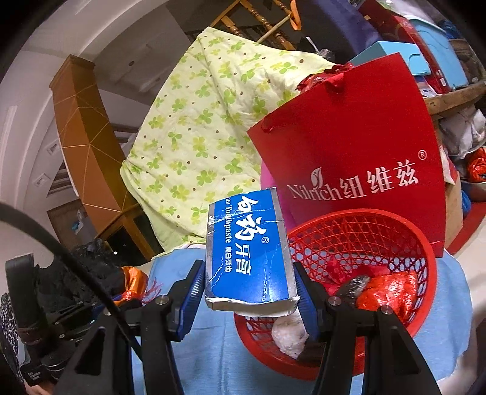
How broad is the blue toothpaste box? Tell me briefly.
Just about 53 mm.
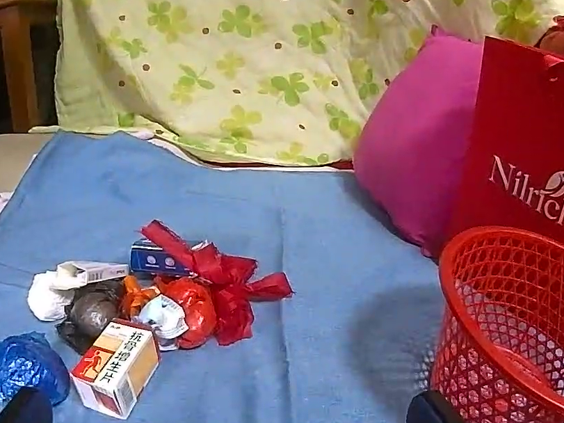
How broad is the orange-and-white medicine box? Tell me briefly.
Just about 61 mm.
